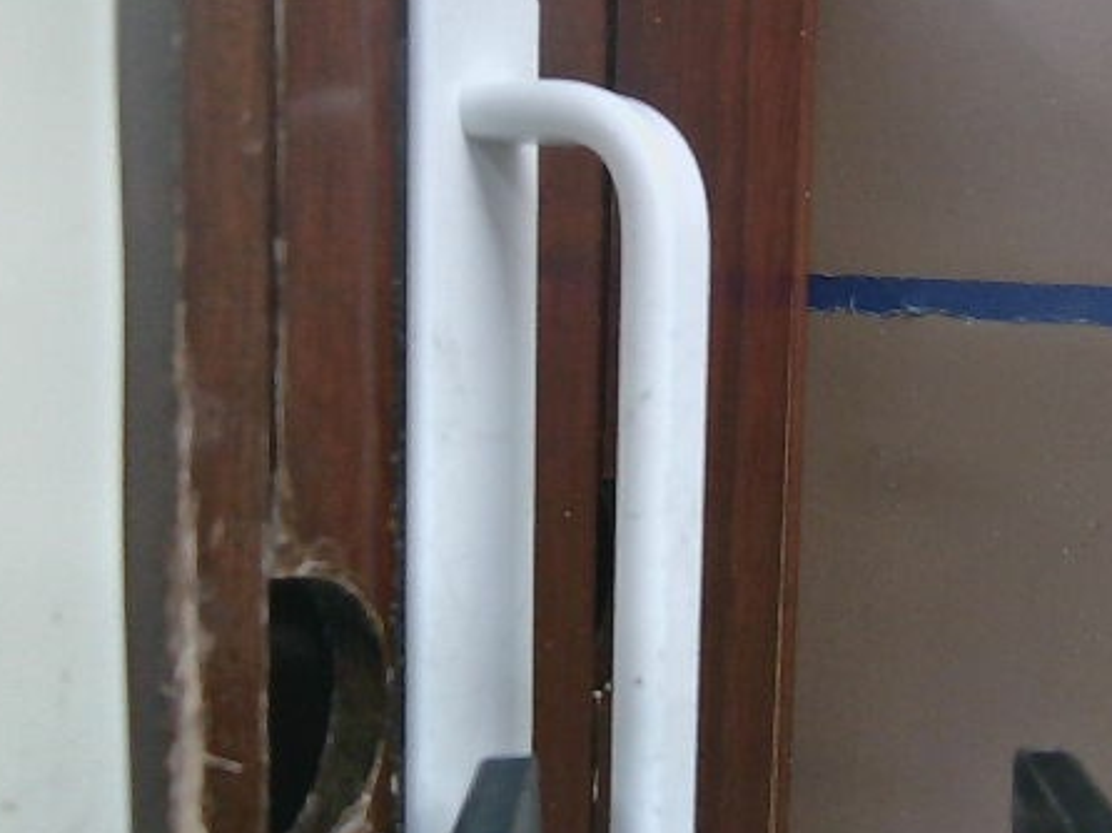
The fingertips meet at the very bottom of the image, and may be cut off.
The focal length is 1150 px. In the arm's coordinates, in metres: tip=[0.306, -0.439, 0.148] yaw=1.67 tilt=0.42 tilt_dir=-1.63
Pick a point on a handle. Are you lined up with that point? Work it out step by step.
Handle: pixel (484, 110)
Where the gripper would land: (973, 593)
Error right in the picture: about -0.034 m
Error up in the picture: about 0.097 m
Picture right, in the arm's axes = (cos(yaw), sin(yaw)) = (cos(1.67), sin(1.67)) = (-0.099, 0.995)
Picture up, in the arm's axes = (-sin(yaw), cos(yaw)) = (-0.995, -0.099)
Move = error right * picture right + error up * picture up = -0.034 * (-0.099, 0.995) + 0.097 * (-0.995, -0.099) = (-0.093, -0.043) m
Goal = tip + move = (0.306, -0.439) + (-0.093, -0.043) = (0.213, -0.482) m
Length of the move = sqrt((-0.093)^2 + (-0.043)^2) = 0.102 m
Lined up (within 0.02 m)? 0.102 >= 0.02, so no
